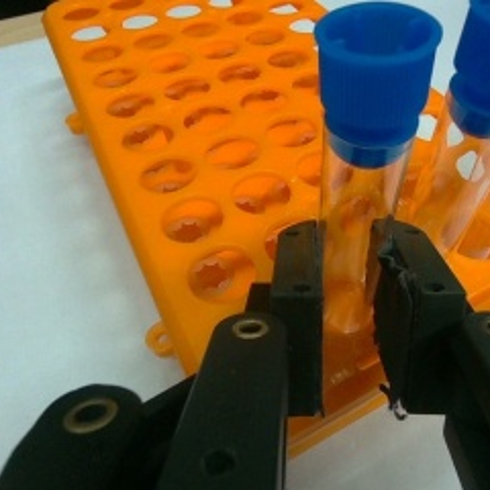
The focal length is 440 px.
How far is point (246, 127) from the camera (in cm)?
15.7
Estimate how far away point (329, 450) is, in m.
0.134
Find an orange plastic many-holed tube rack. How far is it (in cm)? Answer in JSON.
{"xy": [190, 74], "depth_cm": 18.0}
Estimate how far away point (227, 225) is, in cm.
12.8
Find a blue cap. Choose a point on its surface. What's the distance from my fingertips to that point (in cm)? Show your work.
Where the fingertips would meet: pixel (347, 271), depth ≈ 11.2 cm
Blue cap: pixel (376, 37), depth ≈ 5.3 cm
Ahead = object depth - fingertip depth = 5.3 - 11.2 = -5.9 cm
Right of the fingertips ≈ -0.2 cm
Down from the fingertips ≈ -3.2 cm
Straight-line distance = √(ahead² + right² + down²) = √((-5.9)² + (-0.2)² + (-3.2)²) = 6.7 cm
